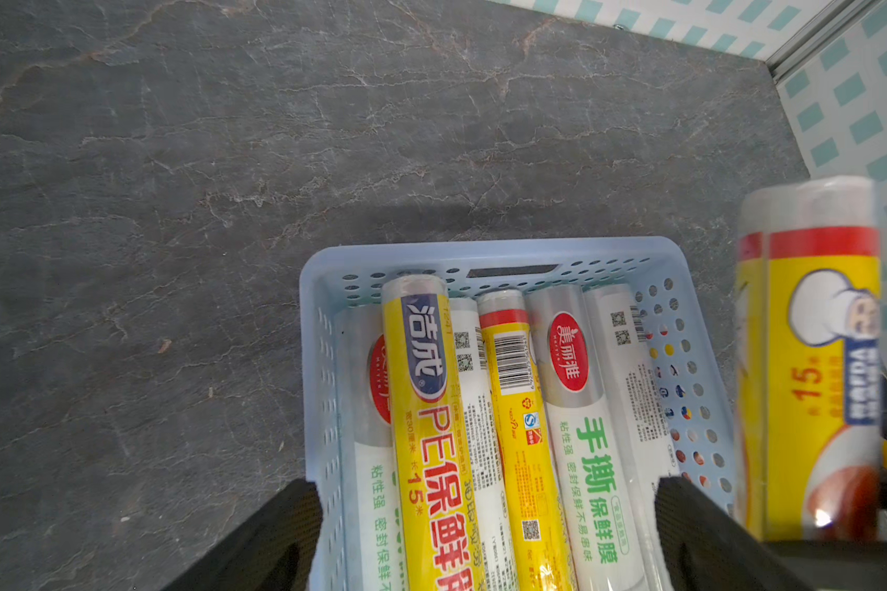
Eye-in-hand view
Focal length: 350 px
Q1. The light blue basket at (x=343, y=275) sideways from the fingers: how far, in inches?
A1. left: 2.9 inches

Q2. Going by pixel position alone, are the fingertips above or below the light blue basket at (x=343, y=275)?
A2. below

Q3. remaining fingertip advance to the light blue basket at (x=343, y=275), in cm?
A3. approx. 11.3 centimetres

